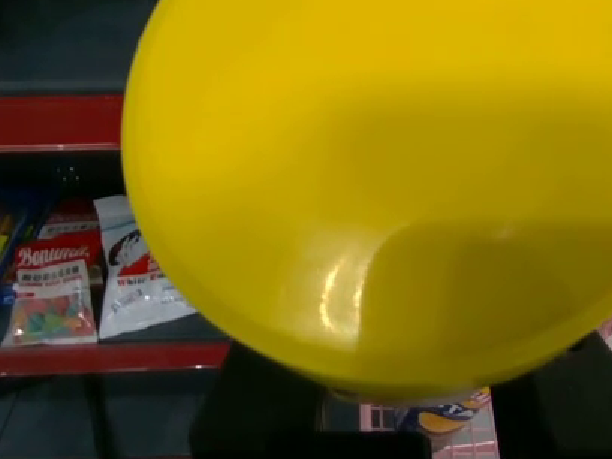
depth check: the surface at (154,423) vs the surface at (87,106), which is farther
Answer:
the surface at (154,423)
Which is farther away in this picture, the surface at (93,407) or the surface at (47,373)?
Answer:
the surface at (93,407)
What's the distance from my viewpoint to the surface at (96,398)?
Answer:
1090 mm
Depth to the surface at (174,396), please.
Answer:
1069 mm
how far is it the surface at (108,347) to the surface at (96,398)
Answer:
452 mm
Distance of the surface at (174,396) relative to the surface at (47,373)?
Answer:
366 mm
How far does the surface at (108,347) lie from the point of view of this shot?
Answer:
716 mm
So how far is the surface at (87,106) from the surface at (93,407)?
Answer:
894 mm
